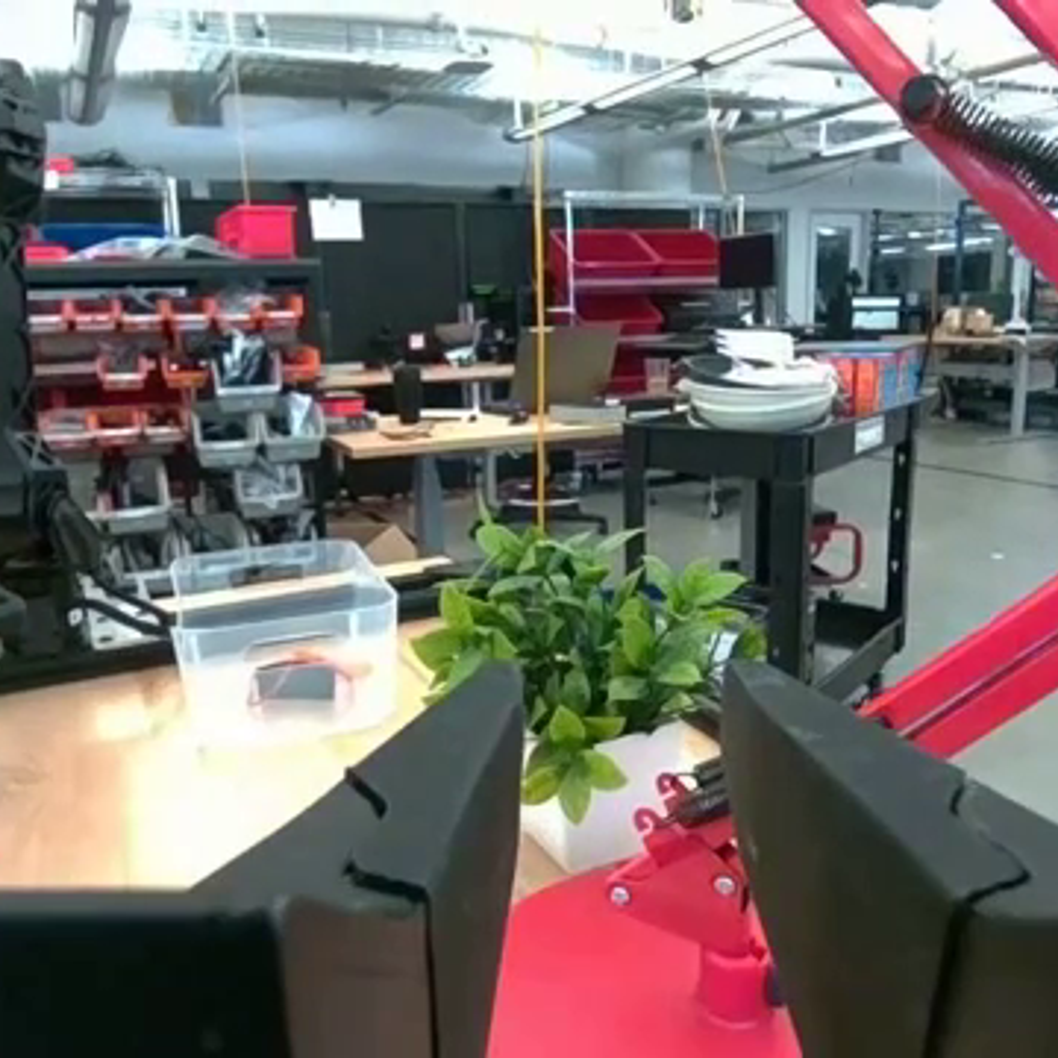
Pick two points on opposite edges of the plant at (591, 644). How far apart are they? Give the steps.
Actual size ≈ 11.3 cm
Opposite edges: (479, 526), (663, 720)
Apparent size = √((663 − 479)² + (720 − 526)²) = 267 px
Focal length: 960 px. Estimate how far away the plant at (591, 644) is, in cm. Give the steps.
Depth = focal length × actual size ÷ apparent size = 960 × 11.3 ÷ 267 = 40.6 cm
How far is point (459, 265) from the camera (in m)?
4.64
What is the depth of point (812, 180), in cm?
511.7
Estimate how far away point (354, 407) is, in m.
2.50
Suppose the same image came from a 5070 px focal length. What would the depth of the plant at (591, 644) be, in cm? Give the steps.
Depth = focal length × actual size ÷ apparent size = 5070 × 11.3 ÷ 267 = 214.6 cm
